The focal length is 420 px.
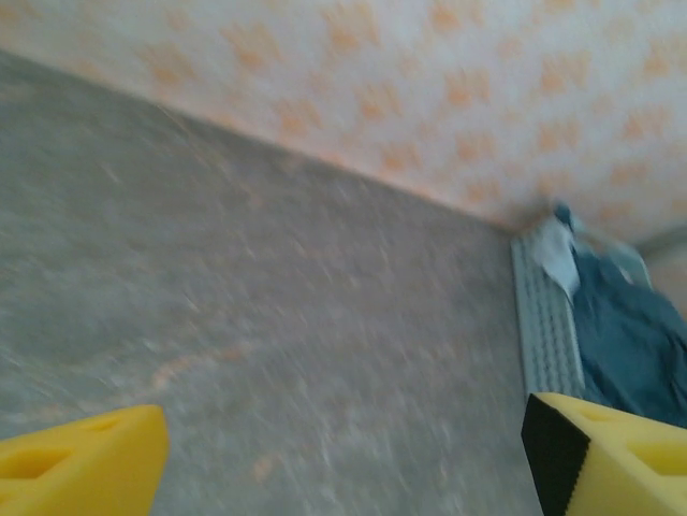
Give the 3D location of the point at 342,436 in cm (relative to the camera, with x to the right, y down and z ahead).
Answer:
(0.4, 16.7, 39.7)

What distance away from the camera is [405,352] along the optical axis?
0.470 m

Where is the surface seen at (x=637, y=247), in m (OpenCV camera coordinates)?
(0.510, -0.019, 0.713)

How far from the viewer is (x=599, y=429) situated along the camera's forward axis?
7.2 cm

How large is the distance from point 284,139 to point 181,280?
0.214 meters

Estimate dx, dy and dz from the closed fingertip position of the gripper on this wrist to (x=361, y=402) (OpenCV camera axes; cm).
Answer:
(2.2, 10.8, 32.6)

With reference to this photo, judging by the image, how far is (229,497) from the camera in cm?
33.3

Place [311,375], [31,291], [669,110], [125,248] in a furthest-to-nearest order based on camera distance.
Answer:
1. [669,110]
2. [311,375]
3. [125,248]
4. [31,291]

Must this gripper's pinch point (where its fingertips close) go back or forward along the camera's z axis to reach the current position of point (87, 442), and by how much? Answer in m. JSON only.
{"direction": "back", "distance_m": 0.021}

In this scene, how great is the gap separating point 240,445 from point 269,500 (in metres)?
0.050

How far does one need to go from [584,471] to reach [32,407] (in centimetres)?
35.0

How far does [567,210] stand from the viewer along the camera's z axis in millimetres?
565

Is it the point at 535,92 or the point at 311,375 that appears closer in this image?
the point at 311,375

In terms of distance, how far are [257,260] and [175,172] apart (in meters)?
0.120

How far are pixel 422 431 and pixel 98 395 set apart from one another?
1.006 feet

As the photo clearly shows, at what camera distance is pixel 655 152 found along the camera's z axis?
1.721 feet

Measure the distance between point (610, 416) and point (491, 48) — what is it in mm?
410

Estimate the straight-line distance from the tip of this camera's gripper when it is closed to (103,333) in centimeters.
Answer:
30.8

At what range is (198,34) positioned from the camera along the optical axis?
39.2cm

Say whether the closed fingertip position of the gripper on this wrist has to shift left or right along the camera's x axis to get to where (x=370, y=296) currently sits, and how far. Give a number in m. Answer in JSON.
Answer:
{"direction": "right", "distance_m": 0.036}

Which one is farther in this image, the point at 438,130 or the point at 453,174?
the point at 453,174

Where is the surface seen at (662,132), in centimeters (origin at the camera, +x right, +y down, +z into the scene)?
(38.4, -14.9, 49.5)

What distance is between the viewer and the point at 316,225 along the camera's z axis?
1.572ft

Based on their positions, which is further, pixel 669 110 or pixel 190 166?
pixel 669 110

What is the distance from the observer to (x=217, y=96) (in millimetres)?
454

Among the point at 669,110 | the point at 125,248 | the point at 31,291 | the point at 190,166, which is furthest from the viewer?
the point at 669,110

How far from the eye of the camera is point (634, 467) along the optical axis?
6.1 cm
